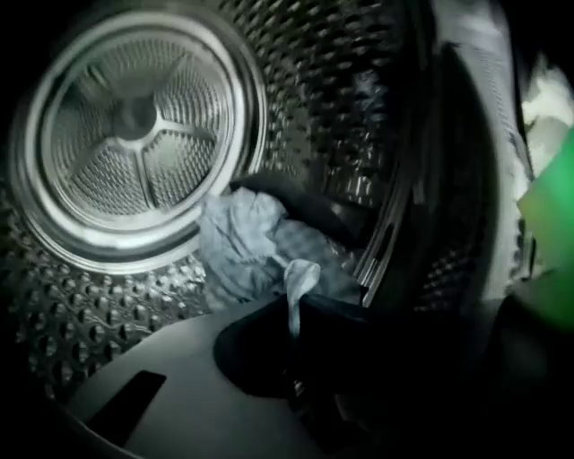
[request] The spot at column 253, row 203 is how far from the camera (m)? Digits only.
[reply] 0.180
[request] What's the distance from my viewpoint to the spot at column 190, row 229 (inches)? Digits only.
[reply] 10.5
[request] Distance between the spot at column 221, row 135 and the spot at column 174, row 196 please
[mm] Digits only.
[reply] 175
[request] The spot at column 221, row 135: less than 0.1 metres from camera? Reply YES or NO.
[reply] NO
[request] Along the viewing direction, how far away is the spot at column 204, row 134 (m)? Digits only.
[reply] 0.234
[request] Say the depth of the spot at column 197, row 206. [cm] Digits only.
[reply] 27.0
